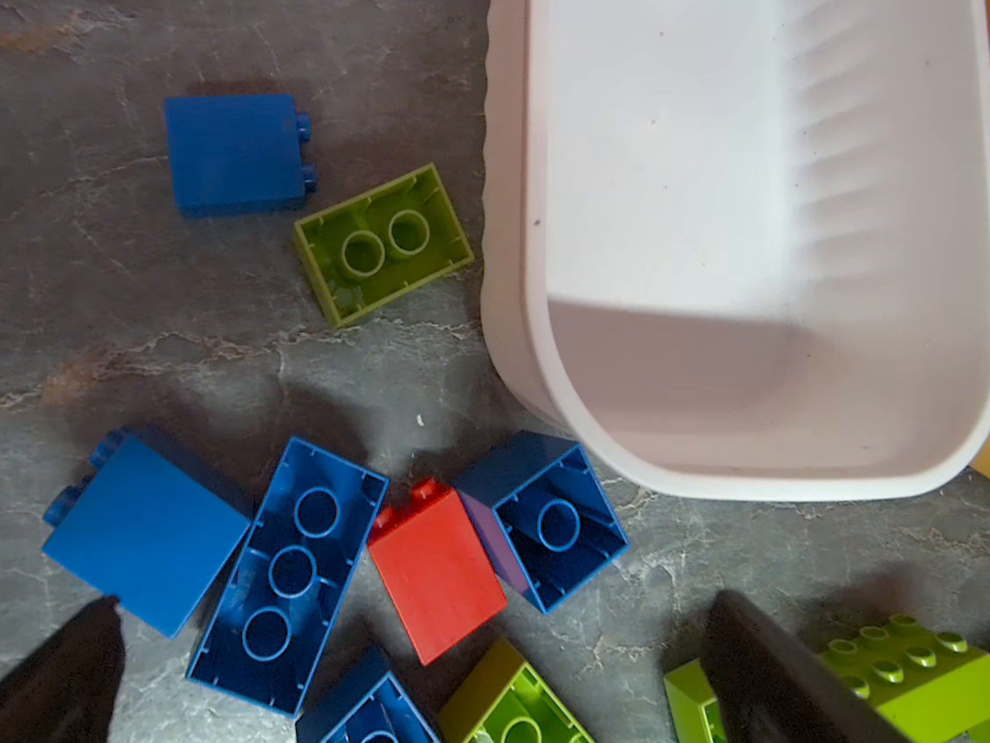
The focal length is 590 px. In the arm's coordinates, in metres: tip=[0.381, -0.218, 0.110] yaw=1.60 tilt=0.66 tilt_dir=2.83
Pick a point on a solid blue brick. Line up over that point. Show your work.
Solid blue brick: at (284, 592)
Spot straight below the gripper: (338, 522)
Gap right in the image ≈ -0.015 m
Gap up in the image ≈ -0.017 m
Image right, in the arm's axes = (cos(yaw), sin(yaw)) = (cos(1.60), sin(1.60)) = (-0.029, 1.000)
Image up, in the arm's axes = (-sin(yaw), cos(yaw)) = (-1.000, -0.029)
Move = gap right * image right + gap up * image up = -0.015 * (-0.029, 1.000) + (-0.017) * (-1.000, -0.029) = (0.017, -0.015) m
New position = tip + move = (0.381, -0.218) + (0.017, -0.015) = (0.398, -0.233) m
Length of the move = sqrt(0.017^2 + (-0.015)^2) = 0.023 m
Already lined up (within 0.02 m)? 0.023 >= 0.02, so no
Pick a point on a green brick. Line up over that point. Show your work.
Green brick: at (382, 243)
Spot straight below the gripper: (338, 522)
Gap right in the image ≈ 0.012 m
Gap up in the image ≈ 0.079 m
Image right, in the arm's axes = (cos(yaw), sin(yaw)) = (cos(1.60), sin(1.60)) = (-0.029, 1.000)
Image up, in the arm's axes = (-sin(yaw), cos(yaw)) = (-1.000, -0.029)
Move = gap right * image right + gap up * image up = 0.012 * (-0.029, 1.000) + 0.079 * (-1.000, -0.029) = (-0.079, 0.010) m
New position = tip + move = (0.381, -0.218) + (-0.079, 0.010) = (0.302, -0.208) m
Length of the move = sqrt((-0.079)^2 + 0.010^2) = 0.080 m
Already lined up (within 0.02 m)? 0.080 >= 0.02, so no
